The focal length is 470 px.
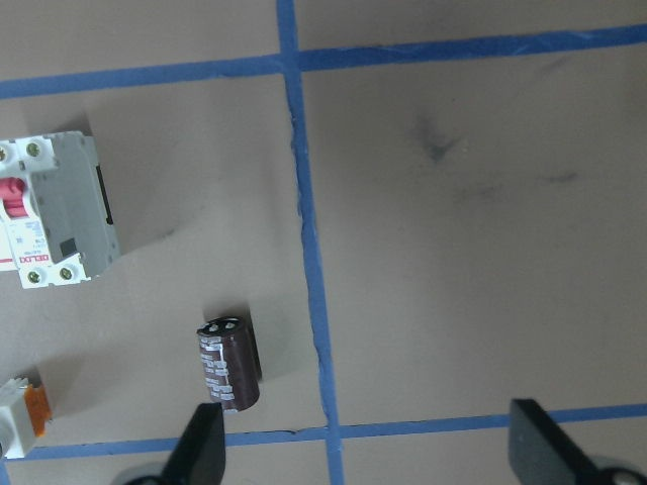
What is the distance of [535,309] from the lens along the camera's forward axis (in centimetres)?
29.2

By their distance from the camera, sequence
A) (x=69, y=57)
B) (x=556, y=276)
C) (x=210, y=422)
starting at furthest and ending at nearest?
(x=556, y=276), (x=69, y=57), (x=210, y=422)

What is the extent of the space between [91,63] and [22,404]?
0.690 feet

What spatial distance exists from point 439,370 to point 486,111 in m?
0.163

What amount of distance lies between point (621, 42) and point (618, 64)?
11 millimetres

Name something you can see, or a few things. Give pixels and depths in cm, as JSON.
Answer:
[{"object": "capacitor", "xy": [229, 362], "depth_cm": 27.4}, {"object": "white-grey circuit breaker", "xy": [56, 212], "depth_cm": 22.8}]

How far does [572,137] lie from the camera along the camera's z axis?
0.265 meters

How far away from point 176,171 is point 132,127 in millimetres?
34

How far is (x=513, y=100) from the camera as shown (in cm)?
26.0

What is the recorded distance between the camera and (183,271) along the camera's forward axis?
0.288 meters

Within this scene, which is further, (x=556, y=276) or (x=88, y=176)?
(x=556, y=276)

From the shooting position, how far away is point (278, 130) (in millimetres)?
266

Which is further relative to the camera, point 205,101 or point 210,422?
point 205,101

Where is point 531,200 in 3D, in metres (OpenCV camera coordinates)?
(0.119, -0.024, 0.274)

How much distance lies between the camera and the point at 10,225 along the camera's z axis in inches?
8.48

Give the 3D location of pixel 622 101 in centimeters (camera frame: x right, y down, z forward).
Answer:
(16.4, -7.8, 26.0)

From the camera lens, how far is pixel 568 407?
309mm

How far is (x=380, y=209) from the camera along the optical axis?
0.909ft
